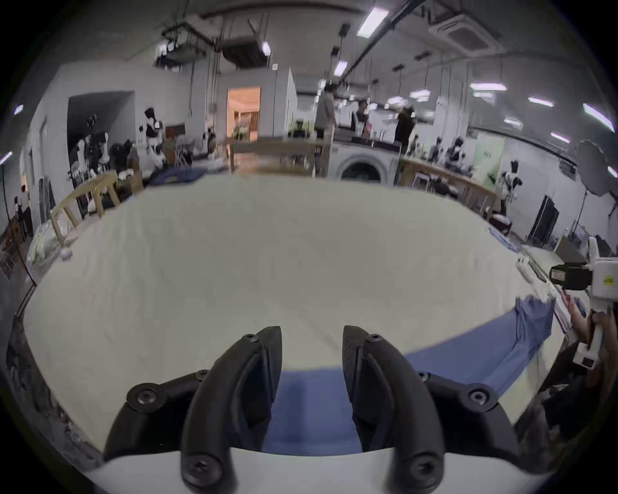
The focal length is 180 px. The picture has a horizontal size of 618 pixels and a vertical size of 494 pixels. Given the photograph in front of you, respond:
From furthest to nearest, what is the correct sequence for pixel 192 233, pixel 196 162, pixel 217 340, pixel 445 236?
1. pixel 196 162
2. pixel 445 236
3. pixel 192 233
4. pixel 217 340

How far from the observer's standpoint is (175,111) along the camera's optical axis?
327.2 centimetres

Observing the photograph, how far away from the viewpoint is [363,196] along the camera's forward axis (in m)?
0.737

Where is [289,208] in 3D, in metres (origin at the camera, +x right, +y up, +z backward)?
(-0.061, 0.119, -0.541)

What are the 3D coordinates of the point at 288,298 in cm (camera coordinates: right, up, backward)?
(-3.2, -7.7, -26.9)

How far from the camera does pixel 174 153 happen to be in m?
3.074

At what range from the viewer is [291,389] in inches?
6.32

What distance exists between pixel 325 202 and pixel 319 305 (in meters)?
0.437

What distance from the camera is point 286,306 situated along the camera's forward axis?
0.256m

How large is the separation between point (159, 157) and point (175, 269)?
3.651 meters

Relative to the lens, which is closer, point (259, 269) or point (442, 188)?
point (259, 269)

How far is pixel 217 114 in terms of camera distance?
14.683 ft

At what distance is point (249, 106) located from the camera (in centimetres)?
465.1

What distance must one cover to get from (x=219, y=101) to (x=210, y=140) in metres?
3.211

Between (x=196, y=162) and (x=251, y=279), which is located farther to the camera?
(x=196, y=162)

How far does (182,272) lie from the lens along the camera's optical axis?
0.280 metres

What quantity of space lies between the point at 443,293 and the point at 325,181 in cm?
75.1

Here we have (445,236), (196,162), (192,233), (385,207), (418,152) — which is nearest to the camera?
(192,233)

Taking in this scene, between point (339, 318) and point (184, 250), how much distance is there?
1.085ft

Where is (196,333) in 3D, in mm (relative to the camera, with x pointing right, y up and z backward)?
(-151, -115, -197)

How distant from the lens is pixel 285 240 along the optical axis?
1.295 feet

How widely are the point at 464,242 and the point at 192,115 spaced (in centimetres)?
657.8
